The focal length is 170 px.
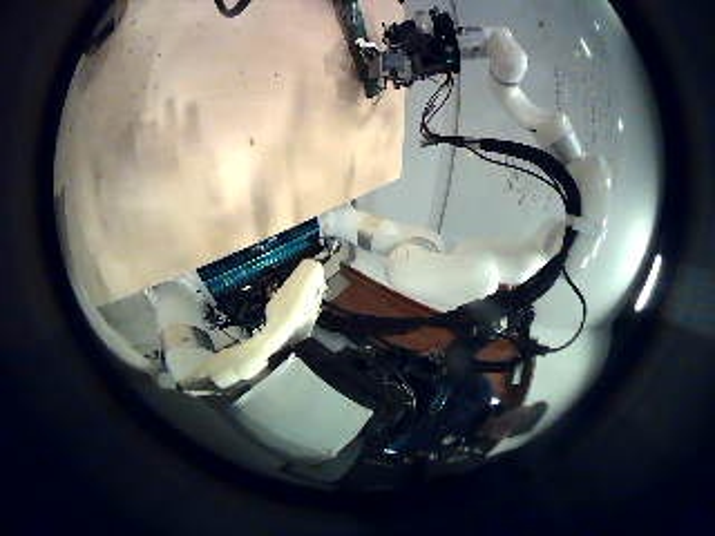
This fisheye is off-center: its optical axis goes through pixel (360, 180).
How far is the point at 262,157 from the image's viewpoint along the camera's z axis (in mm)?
267

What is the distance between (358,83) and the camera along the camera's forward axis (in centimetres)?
41.6

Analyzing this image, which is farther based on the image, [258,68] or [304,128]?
[304,128]

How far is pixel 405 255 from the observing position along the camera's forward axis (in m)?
0.287

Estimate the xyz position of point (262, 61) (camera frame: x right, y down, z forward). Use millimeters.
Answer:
(-163, -200, 219)

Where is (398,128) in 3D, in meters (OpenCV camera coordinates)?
(0.156, -0.212, 0.655)

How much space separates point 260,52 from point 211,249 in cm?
34.0

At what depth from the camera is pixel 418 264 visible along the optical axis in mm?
261

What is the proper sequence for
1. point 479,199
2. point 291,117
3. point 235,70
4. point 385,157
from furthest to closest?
point 479,199, point 385,157, point 291,117, point 235,70

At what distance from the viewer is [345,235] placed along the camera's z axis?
44.3 cm

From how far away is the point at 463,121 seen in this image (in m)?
0.903

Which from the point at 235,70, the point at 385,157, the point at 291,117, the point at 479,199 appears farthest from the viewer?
the point at 479,199

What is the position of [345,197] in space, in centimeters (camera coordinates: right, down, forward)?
(-4.2, 4.7, 47.3)

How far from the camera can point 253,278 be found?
32.8 centimetres

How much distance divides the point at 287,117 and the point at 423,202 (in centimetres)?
111.2

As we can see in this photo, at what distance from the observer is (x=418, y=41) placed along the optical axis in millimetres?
280

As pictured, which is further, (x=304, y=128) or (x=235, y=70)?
(x=304, y=128)

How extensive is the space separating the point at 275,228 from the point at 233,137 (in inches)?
7.52

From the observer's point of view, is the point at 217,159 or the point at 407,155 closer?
the point at 217,159

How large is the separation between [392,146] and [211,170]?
571mm

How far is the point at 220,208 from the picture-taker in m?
0.220

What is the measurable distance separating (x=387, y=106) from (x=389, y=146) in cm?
14.8

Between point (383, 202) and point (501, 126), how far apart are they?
1.021m
